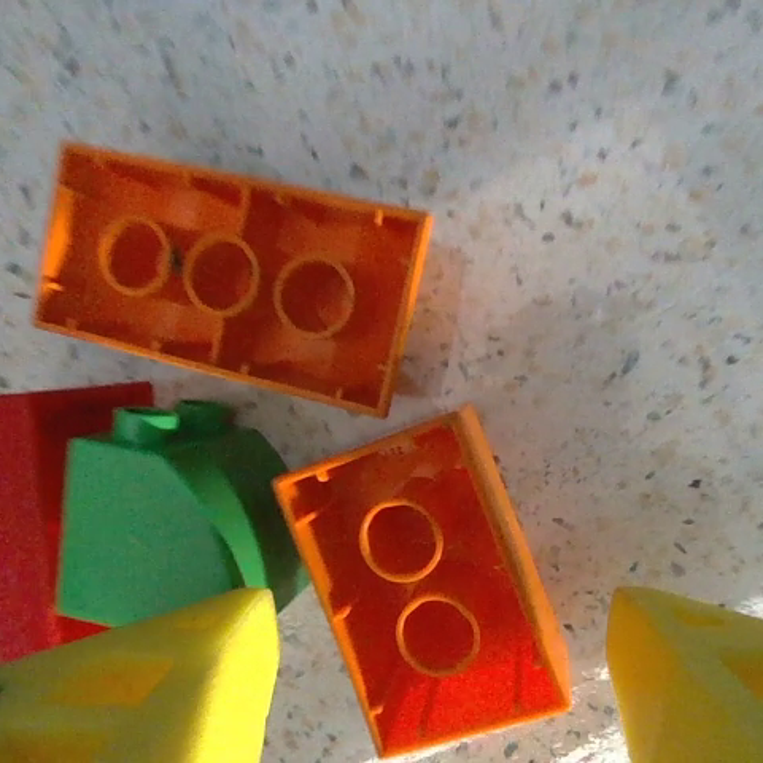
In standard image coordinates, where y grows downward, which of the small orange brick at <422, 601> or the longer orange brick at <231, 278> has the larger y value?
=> the small orange brick
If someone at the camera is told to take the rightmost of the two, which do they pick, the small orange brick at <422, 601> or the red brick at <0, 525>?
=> the small orange brick
